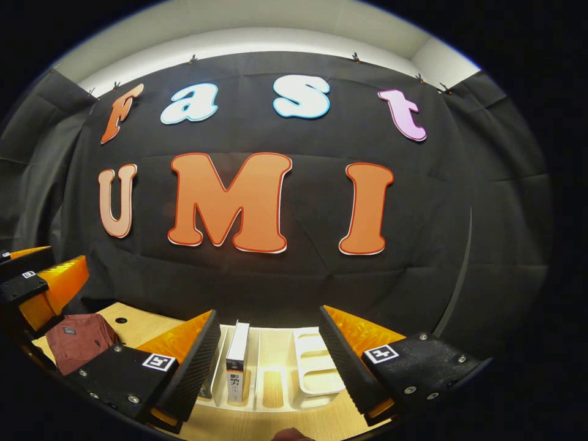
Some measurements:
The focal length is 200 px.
Q: Measure the straight-line distance from the surface at 346,116 to the surface at 183,234. [inches] No need to be exact. Write numbers in words.
A: twenty-six inches
Q: For this image, determine the depth of the surface at 183,234. [inches] No need to be exact. Write numbers in words.
A: twenty inches
Q: How much distance separates the camera from the surface at 250,270? [inches] No need to be exact. Write numbers in words.
A: twenty-one inches
Q: Is the surface at 258,223 in excess of 29 inches from the lens?
A: nope
Q: how far away is the surface at 250,270 from the surface at 193,266
[inches] No need to be exact. Write numbers in words.
A: seven inches
